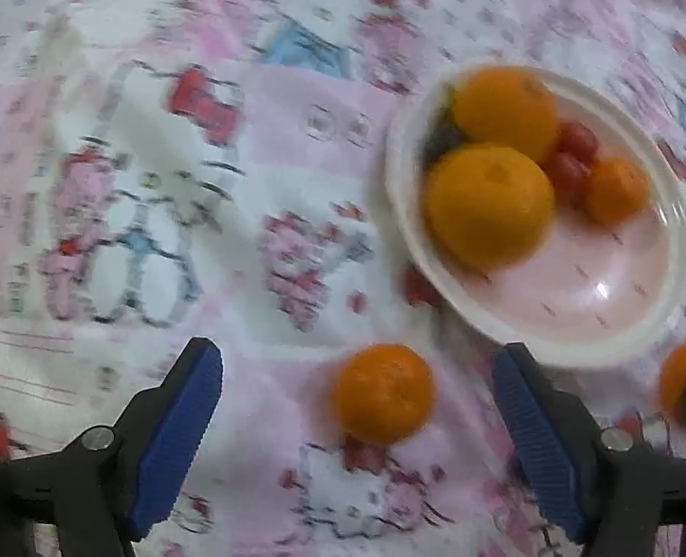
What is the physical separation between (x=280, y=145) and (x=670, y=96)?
324 mm

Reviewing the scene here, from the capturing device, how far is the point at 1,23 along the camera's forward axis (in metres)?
0.196

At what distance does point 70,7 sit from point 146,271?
191 millimetres

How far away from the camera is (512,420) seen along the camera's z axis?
0.326ft

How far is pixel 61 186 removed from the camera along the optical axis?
0.610 ft

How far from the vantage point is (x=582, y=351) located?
197 millimetres

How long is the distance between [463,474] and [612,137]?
23.1cm

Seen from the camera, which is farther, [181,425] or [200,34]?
[200,34]

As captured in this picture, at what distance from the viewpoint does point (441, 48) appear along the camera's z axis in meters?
0.259

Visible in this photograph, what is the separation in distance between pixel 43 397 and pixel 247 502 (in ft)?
0.328

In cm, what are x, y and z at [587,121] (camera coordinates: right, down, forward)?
(16.4, -10.2, 26.0)

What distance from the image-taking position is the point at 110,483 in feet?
0.221

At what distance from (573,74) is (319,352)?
26.3 cm

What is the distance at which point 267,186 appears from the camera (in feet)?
0.676

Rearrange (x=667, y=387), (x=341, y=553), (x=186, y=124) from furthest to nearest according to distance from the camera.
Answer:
(x=186, y=124), (x=341, y=553), (x=667, y=387)

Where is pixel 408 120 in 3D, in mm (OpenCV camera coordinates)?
(35, -84, 229)

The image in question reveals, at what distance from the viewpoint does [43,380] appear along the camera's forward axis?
168mm

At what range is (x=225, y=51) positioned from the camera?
0.217 metres

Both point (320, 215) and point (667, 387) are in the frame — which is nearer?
point (667, 387)

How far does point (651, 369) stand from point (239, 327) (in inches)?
8.85

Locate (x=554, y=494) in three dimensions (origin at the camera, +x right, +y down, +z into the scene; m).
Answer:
(0.038, 0.041, 0.071)

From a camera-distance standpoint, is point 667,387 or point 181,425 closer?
point 181,425

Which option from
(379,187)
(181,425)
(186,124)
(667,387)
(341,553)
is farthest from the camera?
(379,187)
